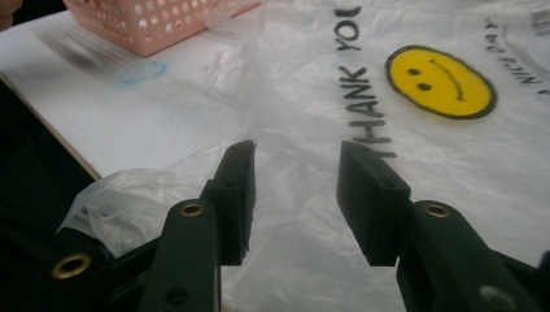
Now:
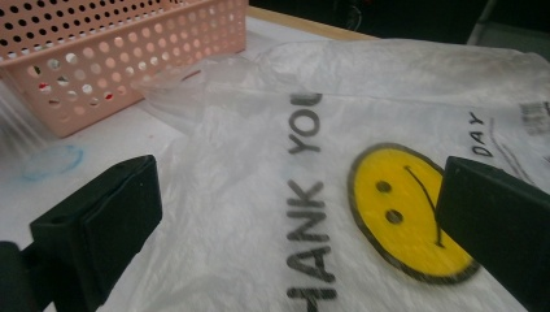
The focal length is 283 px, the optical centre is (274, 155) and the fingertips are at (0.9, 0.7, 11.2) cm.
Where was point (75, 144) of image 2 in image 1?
[158, 60]
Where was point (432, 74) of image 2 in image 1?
out of view
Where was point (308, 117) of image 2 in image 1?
[349, 27]
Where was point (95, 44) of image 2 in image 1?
out of view
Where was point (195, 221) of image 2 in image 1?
[272, 91]
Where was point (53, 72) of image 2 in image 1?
out of view
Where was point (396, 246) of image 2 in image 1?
[427, 101]
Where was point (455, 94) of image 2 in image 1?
[473, 7]
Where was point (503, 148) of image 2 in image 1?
[514, 46]
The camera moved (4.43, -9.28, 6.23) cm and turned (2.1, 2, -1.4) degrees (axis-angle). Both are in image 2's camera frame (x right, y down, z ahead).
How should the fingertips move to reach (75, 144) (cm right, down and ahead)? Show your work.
In image 1: (158, 60)
Lens distortion: small
With the camera's turn undone = (158, 60) rotated by (-2.1, -2, 1.4) degrees = (150, 67)
Shift in y = 67 - 144 = -77 px
Pixels from centre = 67 - 155 = -88 px
Depth = (focal length * move down - pixels from centre * move ahead) / shift = (283 * (-9.28) - (-88) * 6.23) / (-77) = (-2626.24 - (-548.24)) / (-77) = -2078 / (-77) = 27.0 cm
Right of the camera = (x - centre x) * depth / focal length = (75 - 274) * 27.0 / 283 = -19.0 cm
Down from the camera = (y - centre y) * depth / focal length = (144 - 155) * 27.0 / 283 = -1.0 cm
From the fingertips = (right, down, depth) - fingertips = (-19.0, -1.0, 27.0) - (0.9, 0.7, 11.2) = (-19.9, -1.7, 15.8) cm
Between the fingers? no
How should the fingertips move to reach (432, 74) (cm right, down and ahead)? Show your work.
In image 1: out of view, so can't triangulate
Depth by eye ≈ 29.7 cm
Right of the camera ≈ 16.8 cm
Down from the camera ≈ -8.6 cm
From the fingertips = (right, down, depth) - fingertips = (16.8, -8.6, 29.7) - (0.9, 0.7, 11.2) = (15.9, -9.3, 18.5) cm
Between the fingers? no
